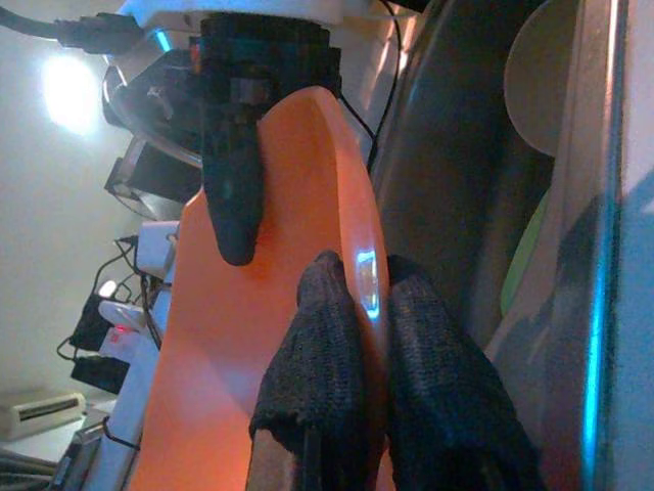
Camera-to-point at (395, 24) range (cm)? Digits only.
67.7

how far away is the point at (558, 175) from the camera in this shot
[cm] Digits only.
18.7

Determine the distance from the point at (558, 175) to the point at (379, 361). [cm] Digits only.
15.8

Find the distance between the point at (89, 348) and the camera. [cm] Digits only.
57.5

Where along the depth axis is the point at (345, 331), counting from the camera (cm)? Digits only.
6.8

